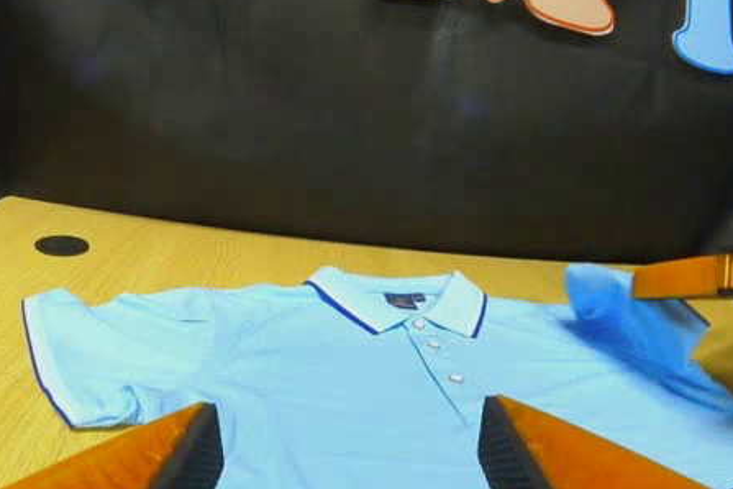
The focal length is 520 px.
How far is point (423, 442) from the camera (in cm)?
23.9
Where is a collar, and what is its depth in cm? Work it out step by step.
Position in the image: (458, 301)
Opposite edges: (324, 299), (485, 305)
Size in the image = √((485 - 324)² + (305 - 299)²) = 161 px
Real size ≈ 14.4 cm
Distance = focal length × real size / size in the image = 520 × 14.4 / 161 = 46.5 cm
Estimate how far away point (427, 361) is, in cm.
33.7
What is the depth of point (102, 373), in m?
0.258
